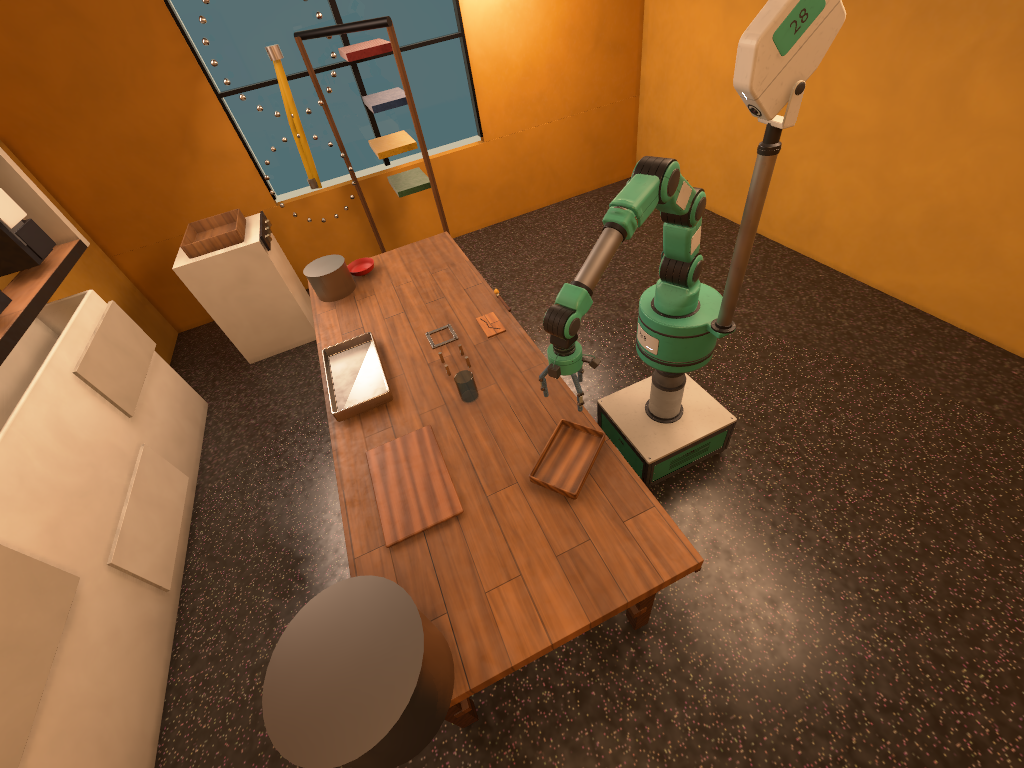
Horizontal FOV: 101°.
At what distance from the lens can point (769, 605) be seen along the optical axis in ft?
6.105

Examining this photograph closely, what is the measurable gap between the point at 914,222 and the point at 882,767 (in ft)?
10.006

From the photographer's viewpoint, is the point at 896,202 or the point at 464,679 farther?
the point at 896,202

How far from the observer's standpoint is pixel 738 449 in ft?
7.910

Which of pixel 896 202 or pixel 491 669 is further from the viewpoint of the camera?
pixel 896 202

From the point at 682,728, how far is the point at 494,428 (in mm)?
1359

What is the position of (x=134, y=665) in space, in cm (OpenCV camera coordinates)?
(-169.0, 126.0, 189.1)

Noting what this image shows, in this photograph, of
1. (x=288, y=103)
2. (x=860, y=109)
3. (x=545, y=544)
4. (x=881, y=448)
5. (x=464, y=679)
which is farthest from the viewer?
(x=288, y=103)

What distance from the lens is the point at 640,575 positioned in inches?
48.44

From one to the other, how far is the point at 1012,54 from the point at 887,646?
9.617 ft

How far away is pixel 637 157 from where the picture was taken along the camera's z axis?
5.058 meters

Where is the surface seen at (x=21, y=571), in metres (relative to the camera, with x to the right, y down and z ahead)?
(-1.844, 0.705, 1.588)

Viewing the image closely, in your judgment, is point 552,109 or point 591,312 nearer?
point 591,312

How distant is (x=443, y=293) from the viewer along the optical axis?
244.5cm

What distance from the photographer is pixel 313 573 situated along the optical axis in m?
2.284

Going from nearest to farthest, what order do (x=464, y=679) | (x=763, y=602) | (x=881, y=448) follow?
(x=464, y=679) < (x=763, y=602) < (x=881, y=448)

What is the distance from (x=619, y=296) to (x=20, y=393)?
388.0 cm

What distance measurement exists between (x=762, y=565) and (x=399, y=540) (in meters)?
1.680

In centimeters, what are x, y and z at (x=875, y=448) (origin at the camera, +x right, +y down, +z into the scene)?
(197.1, 35.0, 229.0)

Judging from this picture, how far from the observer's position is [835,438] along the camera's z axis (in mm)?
2367

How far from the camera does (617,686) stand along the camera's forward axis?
5.723 feet

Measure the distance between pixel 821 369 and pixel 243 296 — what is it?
13.794 feet

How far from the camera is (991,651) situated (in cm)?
164.2
